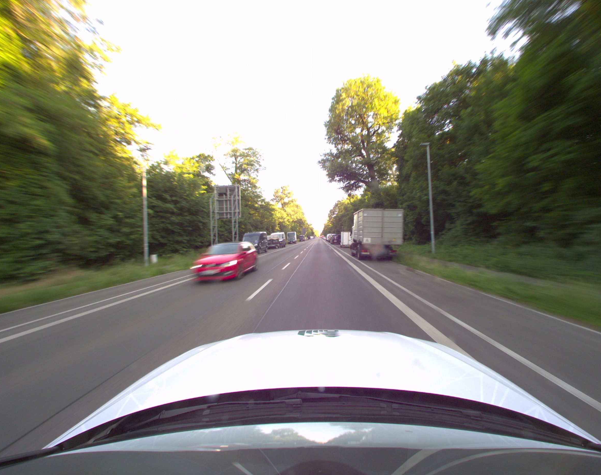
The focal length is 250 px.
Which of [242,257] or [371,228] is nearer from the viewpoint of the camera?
[242,257]

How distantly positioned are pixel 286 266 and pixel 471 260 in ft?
33.2

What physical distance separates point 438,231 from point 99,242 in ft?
85.6

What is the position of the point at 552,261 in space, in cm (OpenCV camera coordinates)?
(905, 84, 842)

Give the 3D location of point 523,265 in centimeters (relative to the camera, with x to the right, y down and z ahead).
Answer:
(894, 112, 946)

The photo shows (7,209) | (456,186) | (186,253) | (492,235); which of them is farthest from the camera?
(186,253)

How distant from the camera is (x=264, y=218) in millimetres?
60461

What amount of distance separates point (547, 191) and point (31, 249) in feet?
79.9

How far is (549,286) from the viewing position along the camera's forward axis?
5556mm

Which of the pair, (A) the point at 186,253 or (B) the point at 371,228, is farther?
(A) the point at 186,253

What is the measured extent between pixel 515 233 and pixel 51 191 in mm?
23206

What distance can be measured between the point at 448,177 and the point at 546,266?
11794 mm

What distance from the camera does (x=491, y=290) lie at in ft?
22.0

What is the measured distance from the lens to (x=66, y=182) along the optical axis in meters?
16.5

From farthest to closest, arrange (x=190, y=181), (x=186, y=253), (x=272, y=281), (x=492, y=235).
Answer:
1. (x=186, y=253)
2. (x=190, y=181)
3. (x=492, y=235)
4. (x=272, y=281)

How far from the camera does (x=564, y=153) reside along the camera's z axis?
824 centimetres

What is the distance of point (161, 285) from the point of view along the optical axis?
9.52 metres

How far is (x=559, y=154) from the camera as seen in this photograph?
815cm

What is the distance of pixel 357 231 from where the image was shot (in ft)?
54.2

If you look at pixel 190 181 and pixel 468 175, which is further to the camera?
pixel 190 181

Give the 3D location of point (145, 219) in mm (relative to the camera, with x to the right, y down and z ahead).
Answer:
(-13563, -1608, 22759)

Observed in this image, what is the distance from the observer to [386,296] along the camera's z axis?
629 cm

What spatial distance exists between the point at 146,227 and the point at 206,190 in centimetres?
3561
